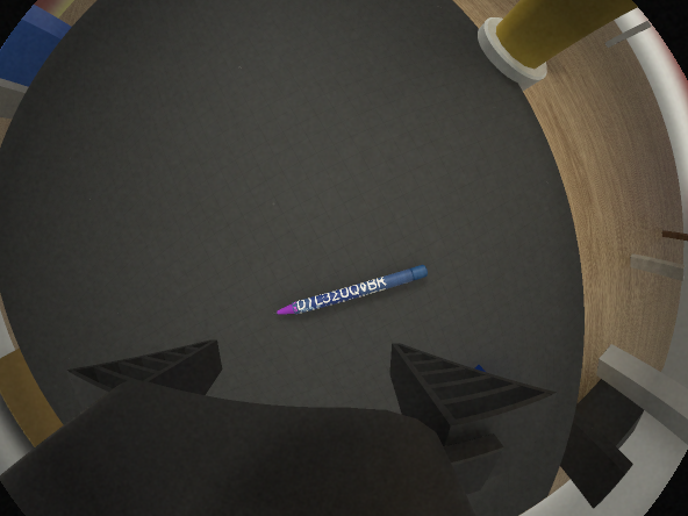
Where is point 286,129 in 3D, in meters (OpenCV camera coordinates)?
(-0.046, -0.105, 0.180)

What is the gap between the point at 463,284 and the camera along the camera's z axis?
203 millimetres

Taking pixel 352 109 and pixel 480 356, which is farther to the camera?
pixel 480 356

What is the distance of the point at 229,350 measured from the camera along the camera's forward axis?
0.205 meters

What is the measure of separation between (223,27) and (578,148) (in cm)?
162.0

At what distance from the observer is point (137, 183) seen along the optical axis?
178mm

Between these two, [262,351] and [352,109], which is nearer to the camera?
[352,109]

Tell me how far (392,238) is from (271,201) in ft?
0.331

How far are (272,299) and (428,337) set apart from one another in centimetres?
14.2

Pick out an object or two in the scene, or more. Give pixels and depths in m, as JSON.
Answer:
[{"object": "pen", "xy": [355, 291], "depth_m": 0.190}]

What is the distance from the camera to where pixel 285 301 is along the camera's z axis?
0.655 feet

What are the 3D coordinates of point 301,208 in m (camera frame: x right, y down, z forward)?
(-0.033, -0.039, 0.190)

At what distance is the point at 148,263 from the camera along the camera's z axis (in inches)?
7.48

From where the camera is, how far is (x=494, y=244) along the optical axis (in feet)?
0.654

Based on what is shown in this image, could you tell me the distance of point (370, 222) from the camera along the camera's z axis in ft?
0.634

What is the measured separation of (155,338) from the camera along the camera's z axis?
20.1cm

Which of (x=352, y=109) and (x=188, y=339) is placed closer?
(x=352, y=109)

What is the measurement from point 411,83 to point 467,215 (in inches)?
5.03
